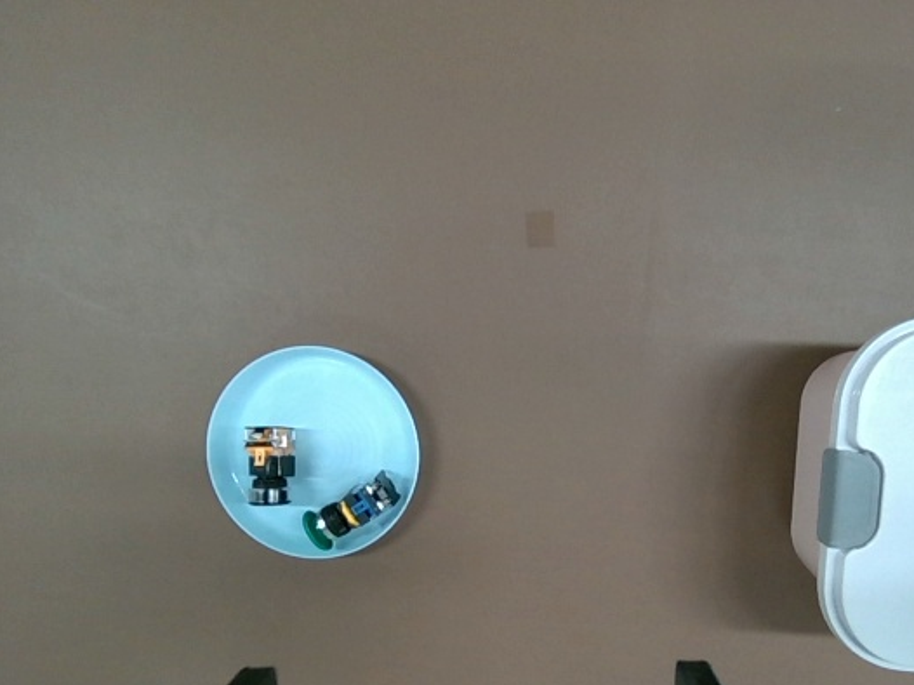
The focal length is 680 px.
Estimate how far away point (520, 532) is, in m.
0.593
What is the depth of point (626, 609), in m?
0.598
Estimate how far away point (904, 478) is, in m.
0.423
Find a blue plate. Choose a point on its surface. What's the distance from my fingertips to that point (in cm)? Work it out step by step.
Where the fingertips would meet: pixel (481, 679), depth: about 16.4 cm
Blue plate: pixel (353, 421), depth: about 58.7 cm
Forward = object depth - fingertip depth = 58.7 - 16.4 = 42.3 cm
Right of the fingertips: about -13.8 cm
Down from the fingertips: about -6.5 cm
Total distance = sqrt(forward^2 + right^2 + down^2) = sqrt(42.3^2 + (-13.8)^2 + (-6.5)^2) = 45.0 cm
